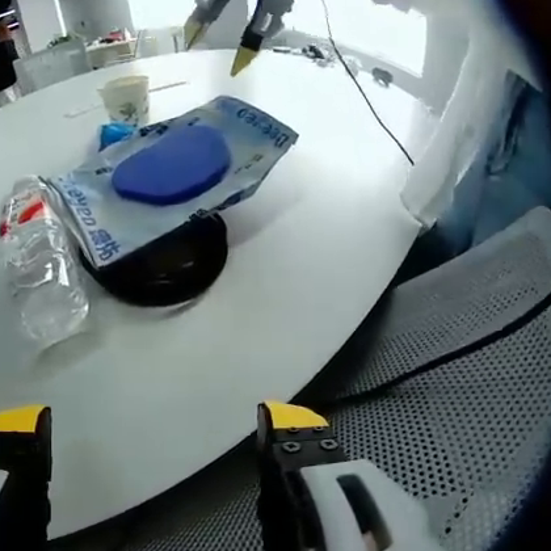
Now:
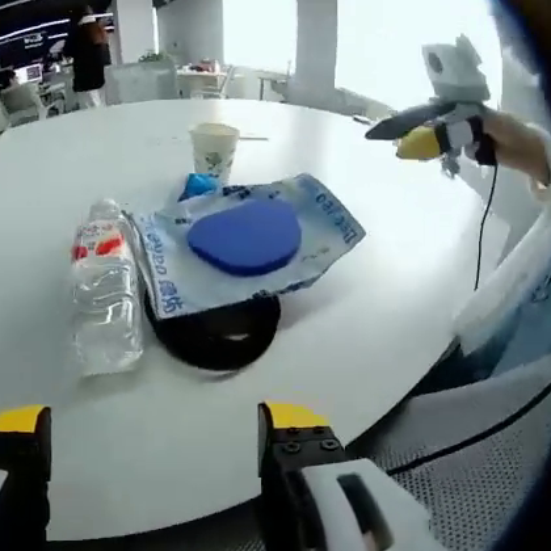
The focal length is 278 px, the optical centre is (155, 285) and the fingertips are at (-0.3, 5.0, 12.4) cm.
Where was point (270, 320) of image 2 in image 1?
[218, 243]
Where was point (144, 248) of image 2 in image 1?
[67, 205]
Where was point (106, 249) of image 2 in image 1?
[29, 216]
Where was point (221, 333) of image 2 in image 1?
[168, 269]
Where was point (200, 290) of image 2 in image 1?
[133, 229]
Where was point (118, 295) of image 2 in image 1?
[49, 255]
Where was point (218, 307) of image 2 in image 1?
[156, 239]
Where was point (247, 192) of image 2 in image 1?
[164, 127]
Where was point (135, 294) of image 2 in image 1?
[68, 251]
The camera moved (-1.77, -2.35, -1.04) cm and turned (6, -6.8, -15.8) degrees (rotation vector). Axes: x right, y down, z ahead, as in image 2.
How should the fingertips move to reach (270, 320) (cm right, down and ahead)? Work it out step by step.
Same point in image 1: (218, 243)
Lens distortion: too large to triangulate
Depth by eye ≈ 21.1 cm
Right of the camera ≈ 9.4 cm
Down from the camera ≈ 2.9 cm
Offset = (right, down, depth) - fingertips = (9.4, 2.9, 21.1) - (-0.3, 5.0, 12.4) = (9.7, -2.1, 8.7) cm
If I closed now, would that point be between the fingertips? no
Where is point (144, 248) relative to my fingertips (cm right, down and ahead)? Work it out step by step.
Same point in image 1: (67, 205)
Lens distortion: too large to triangulate
Depth by eye ≈ 21.9 cm
Right of the camera = (x - centre x) · depth / focal length = (144 - 155) · 21.9 / 278 = -0.9 cm
Down from the camera = (y - centre y) · depth / focal length = (248 - 285) · 21.9 / 278 = -2.9 cm
Offset = (right, down, depth) - fingertips = (-0.9, -2.9, 21.9) - (-0.3, 5.0, 12.4) = (-0.6, -7.9, 9.5) cm
If I closed now, would that point be between the fingertips? no
